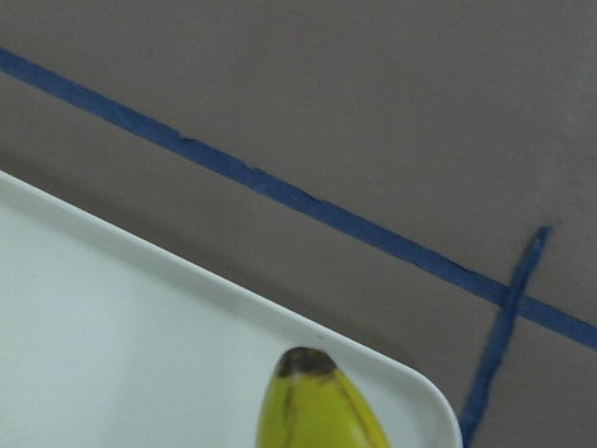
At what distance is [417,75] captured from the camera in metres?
0.285

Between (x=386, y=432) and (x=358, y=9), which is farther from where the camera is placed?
(x=358, y=9)

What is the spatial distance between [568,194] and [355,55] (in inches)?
4.76

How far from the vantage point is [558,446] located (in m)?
0.265

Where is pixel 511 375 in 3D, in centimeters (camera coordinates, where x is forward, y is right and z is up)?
(26.8, 9.6, -6.8)

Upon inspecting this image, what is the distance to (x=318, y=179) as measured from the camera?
27.3 centimetres

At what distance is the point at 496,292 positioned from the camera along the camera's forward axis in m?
0.273

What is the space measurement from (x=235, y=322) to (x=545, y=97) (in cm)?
18.3

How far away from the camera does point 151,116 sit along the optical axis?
0.886 ft

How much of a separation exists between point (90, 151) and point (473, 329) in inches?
7.50

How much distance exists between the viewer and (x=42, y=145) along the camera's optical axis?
10.35 inches

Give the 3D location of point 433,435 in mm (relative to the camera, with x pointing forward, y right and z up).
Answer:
(255, 59, -92)

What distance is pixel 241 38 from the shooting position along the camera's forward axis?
11.02 inches

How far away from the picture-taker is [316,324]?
25.3cm

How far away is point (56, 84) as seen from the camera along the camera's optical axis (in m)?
0.268

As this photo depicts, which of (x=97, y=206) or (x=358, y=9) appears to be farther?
(x=358, y=9)

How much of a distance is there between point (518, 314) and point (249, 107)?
0.156m

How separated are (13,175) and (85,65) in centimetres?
6.0

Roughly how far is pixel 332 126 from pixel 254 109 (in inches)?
1.45

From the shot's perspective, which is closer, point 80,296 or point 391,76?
point 80,296

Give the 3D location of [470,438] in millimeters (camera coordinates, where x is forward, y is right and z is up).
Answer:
(262, 76, -95)
